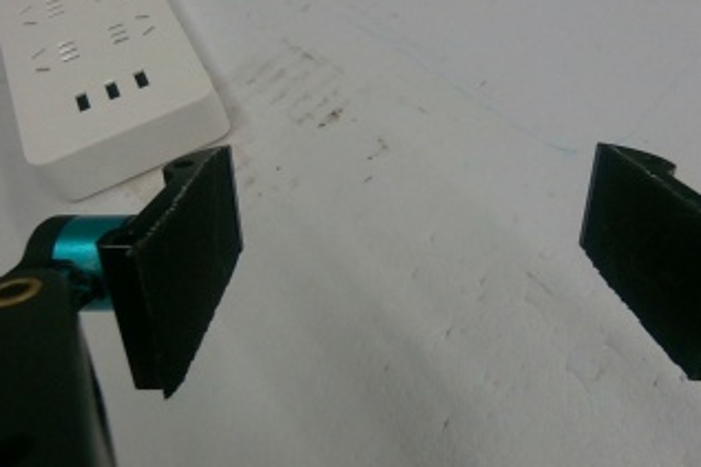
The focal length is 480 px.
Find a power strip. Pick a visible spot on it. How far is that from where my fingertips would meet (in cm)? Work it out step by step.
Where the fingertips would meet: at (411, 229), depth ≈ 11.2 cm
Power strip: at (93, 45), depth ≈ 24.4 cm
Forward = object depth − fingertip depth = 24.4 − 11.2 = 13.2 cm
Right of the fingertips ≈ -15.1 cm
Down from the fingertips ≈ -8.6 cm
Total distance = √(forward² + right² + down²) = √(13.2² + (-15.1)² + (-8.6)²) = 21.8 cm
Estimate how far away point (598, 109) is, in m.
0.246
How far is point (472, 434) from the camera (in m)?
0.167
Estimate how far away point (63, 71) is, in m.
0.234
